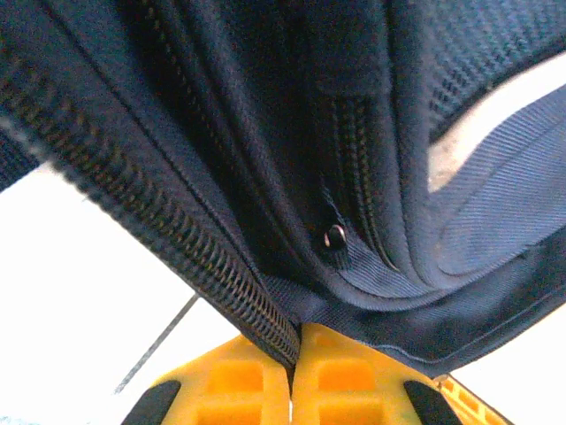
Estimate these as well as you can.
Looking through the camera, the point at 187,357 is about 151 millimetres away.
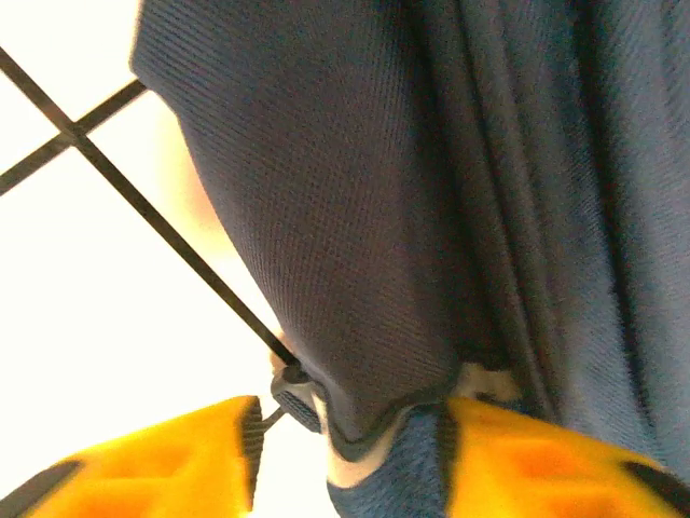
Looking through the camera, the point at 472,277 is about 94 millimetres away.
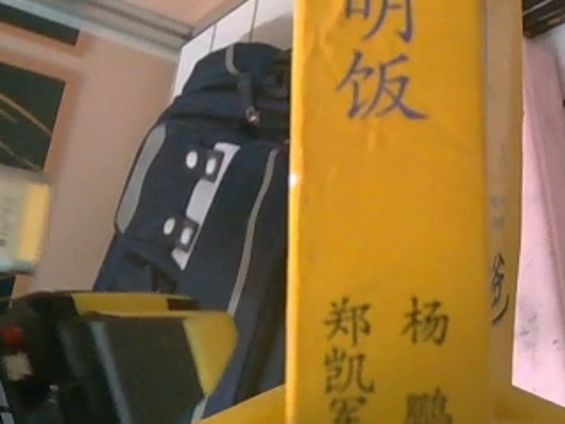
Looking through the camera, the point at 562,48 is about 325 millimetres away.
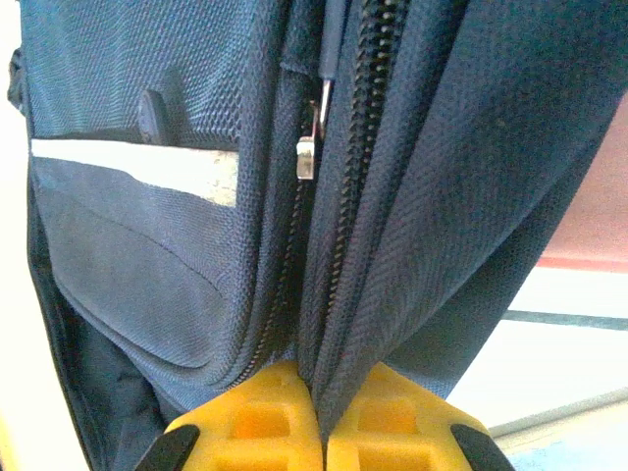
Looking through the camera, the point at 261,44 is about 71 millimetres away.
